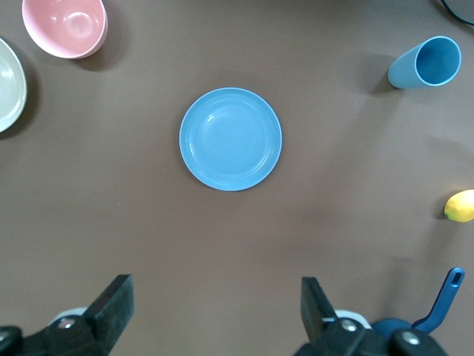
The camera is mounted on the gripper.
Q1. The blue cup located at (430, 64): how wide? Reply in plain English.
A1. Probably around 78 mm.

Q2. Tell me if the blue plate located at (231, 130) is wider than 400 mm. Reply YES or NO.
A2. NO

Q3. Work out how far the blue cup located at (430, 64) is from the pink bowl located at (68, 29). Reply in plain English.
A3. approx 674 mm

